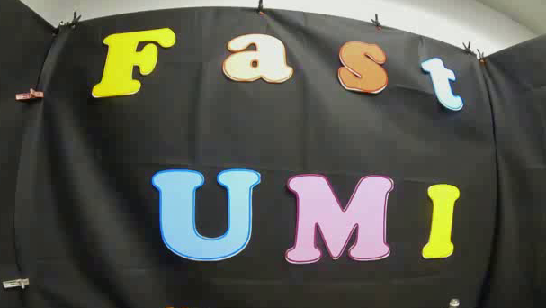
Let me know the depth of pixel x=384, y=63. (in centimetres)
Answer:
Approximately 103.7 centimetres.
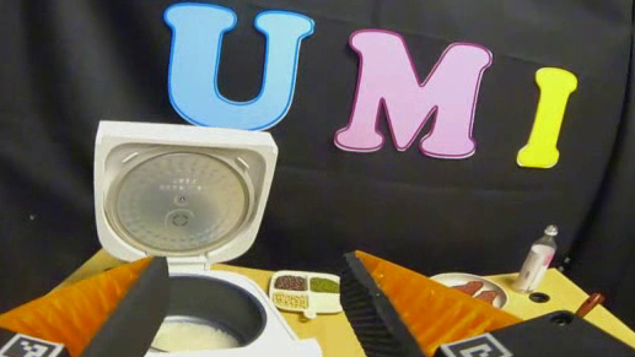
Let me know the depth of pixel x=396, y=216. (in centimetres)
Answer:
Approximately 94.9 centimetres.
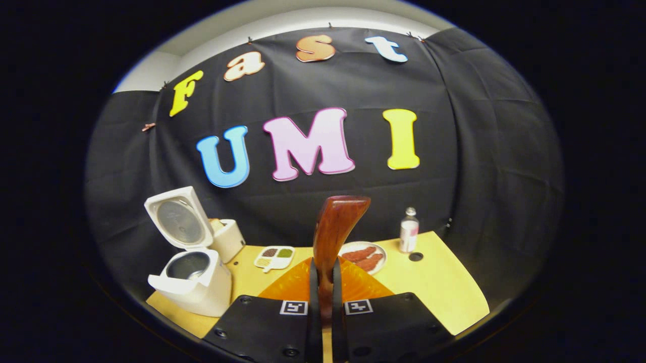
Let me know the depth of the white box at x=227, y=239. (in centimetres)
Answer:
Approximately 58.8 centimetres.
